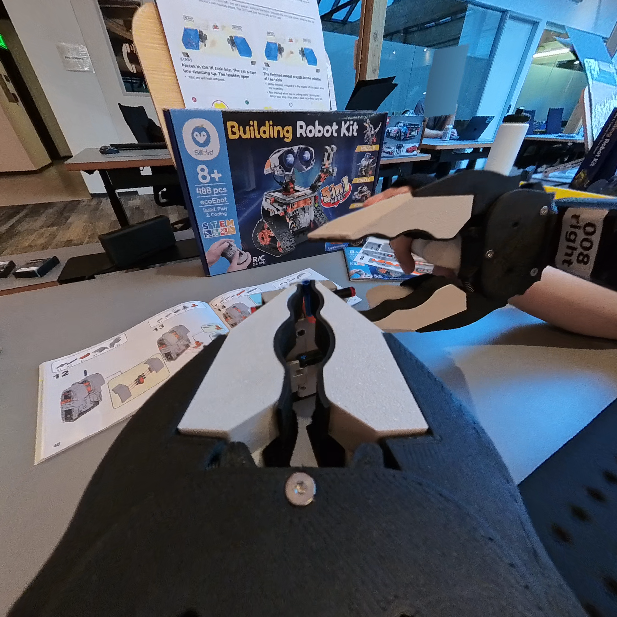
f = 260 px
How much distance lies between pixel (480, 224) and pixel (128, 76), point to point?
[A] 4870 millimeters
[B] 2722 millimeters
[A] 4870 millimeters
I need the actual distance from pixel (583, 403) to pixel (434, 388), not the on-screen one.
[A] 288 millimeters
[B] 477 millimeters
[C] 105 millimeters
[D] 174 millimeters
[A] 288 millimeters
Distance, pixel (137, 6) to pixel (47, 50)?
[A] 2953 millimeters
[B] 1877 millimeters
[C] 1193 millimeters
[C] 1193 millimeters
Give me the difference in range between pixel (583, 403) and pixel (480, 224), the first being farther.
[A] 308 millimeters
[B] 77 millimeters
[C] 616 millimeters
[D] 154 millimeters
[B] 77 millimeters
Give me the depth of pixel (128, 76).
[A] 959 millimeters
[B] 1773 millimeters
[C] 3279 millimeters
[C] 3279 millimeters
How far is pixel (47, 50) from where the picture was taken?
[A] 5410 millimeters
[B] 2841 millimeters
[B] 2841 millimeters
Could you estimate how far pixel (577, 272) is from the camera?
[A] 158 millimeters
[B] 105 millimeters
[A] 158 millimeters
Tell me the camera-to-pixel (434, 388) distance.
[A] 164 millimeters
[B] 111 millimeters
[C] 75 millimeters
[C] 75 millimeters
